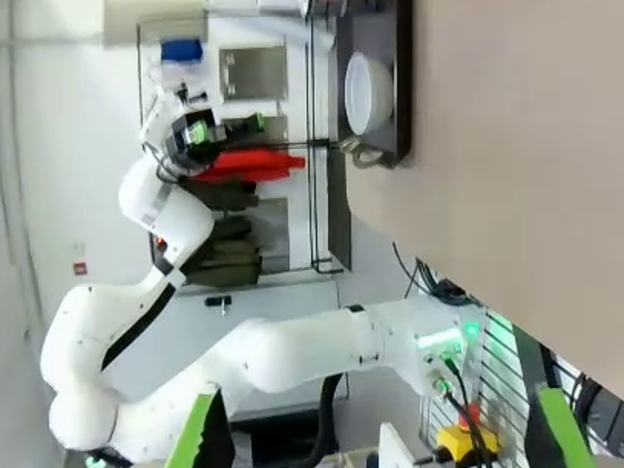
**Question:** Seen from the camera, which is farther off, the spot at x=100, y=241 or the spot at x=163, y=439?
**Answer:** the spot at x=100, y=241

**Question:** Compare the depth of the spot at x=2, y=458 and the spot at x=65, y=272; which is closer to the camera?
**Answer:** the spot at x=2, y=458

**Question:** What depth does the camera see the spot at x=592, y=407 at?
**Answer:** 0.59 m

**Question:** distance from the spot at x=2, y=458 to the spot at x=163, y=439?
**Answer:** 3.14 m

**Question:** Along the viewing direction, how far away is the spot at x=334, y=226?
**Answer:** 4.70 m

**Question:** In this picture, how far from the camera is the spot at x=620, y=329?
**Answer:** 0.38 m

